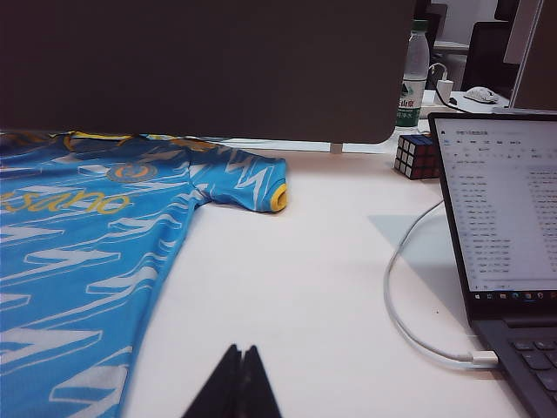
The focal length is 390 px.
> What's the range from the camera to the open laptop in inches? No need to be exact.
about 14 inches
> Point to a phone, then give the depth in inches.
No phone in view, so I can't say.
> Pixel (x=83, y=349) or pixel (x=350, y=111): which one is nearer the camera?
pixel (x=83, y=349)
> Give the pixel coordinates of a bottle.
(x=413, y=73)
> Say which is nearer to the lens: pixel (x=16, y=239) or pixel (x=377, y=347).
pixel (x=377, y=347)
